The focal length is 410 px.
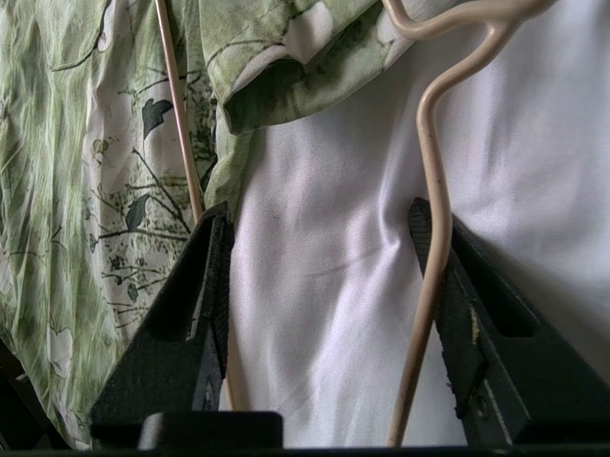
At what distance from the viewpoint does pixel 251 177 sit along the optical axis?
0.150 metres

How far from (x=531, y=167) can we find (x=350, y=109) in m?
0.052

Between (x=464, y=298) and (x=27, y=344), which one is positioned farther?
(x=27, y=344)

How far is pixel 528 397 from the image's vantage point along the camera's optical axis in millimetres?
67

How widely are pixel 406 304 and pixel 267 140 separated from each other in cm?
7.3

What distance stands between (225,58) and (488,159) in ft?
0.270

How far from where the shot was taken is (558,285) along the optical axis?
0.092 metres

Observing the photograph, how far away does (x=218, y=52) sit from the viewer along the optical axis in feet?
0.432

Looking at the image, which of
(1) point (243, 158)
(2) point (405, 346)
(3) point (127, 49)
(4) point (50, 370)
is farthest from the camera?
(4) point (50, 370)

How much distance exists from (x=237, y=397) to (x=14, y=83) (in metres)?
0.284

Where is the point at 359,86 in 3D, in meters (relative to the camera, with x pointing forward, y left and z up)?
(0.113, -0.015, 0.039)

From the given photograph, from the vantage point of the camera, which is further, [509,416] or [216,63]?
[216,63]

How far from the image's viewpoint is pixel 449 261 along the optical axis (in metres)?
0.098

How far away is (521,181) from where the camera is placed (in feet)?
0.312

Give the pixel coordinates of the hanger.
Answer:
[438,209]

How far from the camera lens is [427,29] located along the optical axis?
4.08 inches

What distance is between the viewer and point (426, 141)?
10.2 centimetres

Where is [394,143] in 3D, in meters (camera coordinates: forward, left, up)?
(0.115, -0.025, 0.024)
